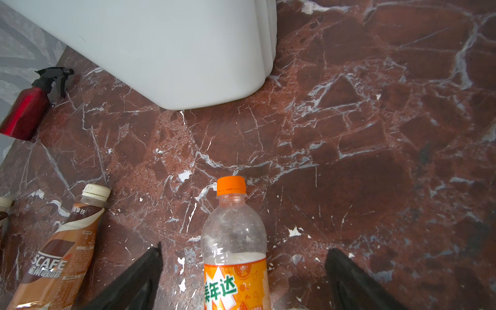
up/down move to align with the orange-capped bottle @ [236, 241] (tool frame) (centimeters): down 3
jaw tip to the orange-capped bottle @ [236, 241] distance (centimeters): 5
